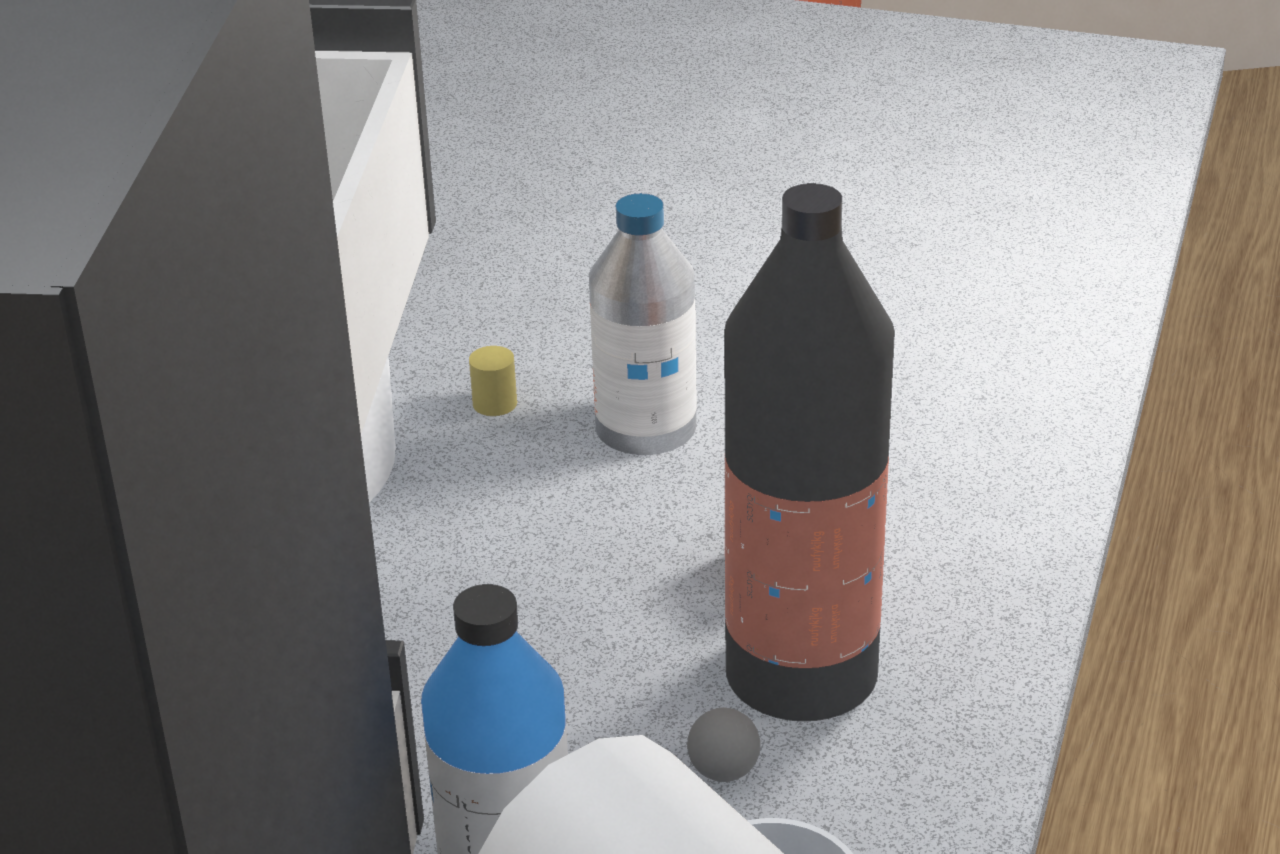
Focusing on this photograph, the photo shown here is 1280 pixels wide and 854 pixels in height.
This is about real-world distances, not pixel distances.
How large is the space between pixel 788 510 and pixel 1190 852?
4.301 feet

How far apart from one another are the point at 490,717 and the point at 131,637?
15.82 inches

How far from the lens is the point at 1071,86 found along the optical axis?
187.4 centimetres

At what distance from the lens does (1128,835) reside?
234.0 centimetres

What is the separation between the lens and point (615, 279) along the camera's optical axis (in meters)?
1.400

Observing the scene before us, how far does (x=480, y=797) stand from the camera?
1.077 meters

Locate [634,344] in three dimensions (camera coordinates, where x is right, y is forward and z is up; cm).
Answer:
(-0.3, 141.4, 5.2)

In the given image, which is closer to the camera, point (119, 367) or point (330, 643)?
point (119, 367)

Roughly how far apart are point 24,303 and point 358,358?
0.402 m

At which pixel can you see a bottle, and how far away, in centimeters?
(806, 471), 115.3 centimeters

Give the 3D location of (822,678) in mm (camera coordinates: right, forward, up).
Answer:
(101, 1237, -139)

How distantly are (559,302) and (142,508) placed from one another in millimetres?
965

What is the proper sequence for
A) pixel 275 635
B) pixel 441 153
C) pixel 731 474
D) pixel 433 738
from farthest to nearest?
pixel 441 153 → pixel 731 474 → pixel 433 738 → pixel 275 635

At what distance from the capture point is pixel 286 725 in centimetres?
84.7

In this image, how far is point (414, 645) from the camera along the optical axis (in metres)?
1.316

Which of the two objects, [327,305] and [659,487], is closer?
[327,305]

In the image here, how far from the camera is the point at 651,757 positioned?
654 mm

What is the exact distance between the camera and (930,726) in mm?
1249
